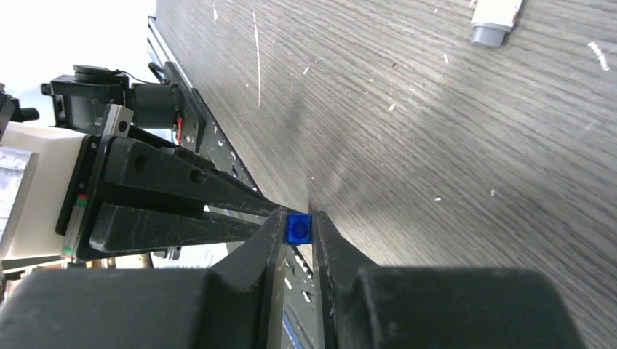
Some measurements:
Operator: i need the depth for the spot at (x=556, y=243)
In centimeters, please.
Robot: 10.3 centimeters
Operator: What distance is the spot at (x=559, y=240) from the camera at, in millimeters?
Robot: 102 millimeters
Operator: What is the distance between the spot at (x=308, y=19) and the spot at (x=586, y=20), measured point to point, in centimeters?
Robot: 14.8 centimeters
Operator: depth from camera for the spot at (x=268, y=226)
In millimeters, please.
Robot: 117 millimeters
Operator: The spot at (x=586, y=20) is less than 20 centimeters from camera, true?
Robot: yes
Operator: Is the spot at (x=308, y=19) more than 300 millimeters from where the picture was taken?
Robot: no
